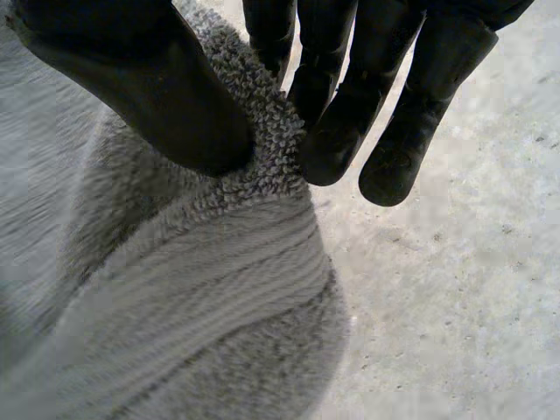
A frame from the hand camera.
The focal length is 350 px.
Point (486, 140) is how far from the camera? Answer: 59.4 centimeters
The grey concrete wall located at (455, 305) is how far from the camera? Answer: 49.9 centimeters
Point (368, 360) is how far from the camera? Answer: 48.5 centimeters
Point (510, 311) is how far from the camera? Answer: 49.0 centimeters
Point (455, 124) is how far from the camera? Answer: 61.0 centimeters
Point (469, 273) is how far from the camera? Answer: 51.4 centimeters
